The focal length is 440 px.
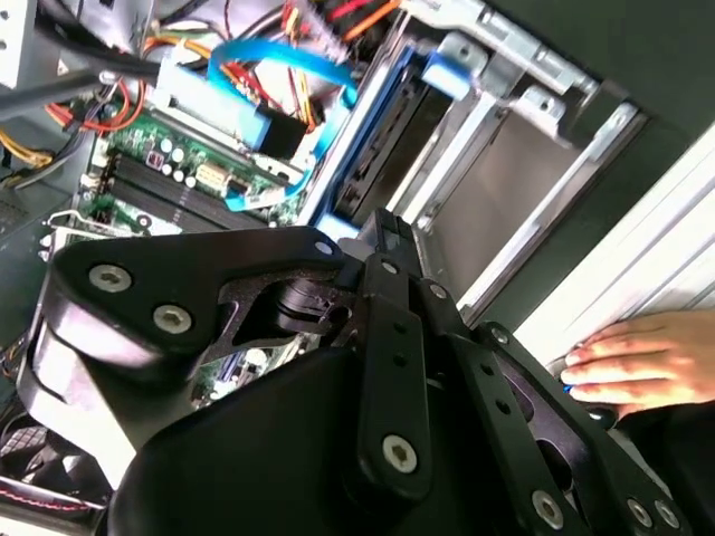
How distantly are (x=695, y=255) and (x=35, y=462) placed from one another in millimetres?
543

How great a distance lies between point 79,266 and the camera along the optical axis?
0.071 meters

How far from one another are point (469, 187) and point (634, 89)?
172 mm

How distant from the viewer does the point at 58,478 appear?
314mm

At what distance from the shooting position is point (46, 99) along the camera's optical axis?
0.232 m

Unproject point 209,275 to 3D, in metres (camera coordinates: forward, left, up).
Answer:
(0.085, 0.028, -0.002)

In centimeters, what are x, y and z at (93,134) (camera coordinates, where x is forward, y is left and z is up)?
(31.9, 19.1, 9.6)

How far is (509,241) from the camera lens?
0.180m

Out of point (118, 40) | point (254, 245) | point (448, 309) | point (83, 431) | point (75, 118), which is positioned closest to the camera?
point (83, 431)

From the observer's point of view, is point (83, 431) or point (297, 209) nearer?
point (83, 431)

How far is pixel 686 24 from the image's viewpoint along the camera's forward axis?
13.4cm

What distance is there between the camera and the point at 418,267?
142 millimetres

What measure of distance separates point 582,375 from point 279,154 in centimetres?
37.1

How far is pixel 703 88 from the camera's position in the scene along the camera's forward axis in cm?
14.3

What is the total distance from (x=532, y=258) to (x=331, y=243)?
0.096 meters

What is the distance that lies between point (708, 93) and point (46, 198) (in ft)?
1.313

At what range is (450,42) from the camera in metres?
0.152

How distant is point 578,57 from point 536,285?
8.6cm

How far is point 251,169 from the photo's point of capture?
33.0 centimetres

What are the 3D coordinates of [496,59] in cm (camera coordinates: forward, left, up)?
(15.8, -5.1, 7.4)

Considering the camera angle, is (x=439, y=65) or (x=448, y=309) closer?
(x=448, y=309)

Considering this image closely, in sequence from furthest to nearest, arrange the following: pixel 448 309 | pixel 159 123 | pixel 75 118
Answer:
1. pixel 159 123
2. pixel 75 118
3. pixel 448 309
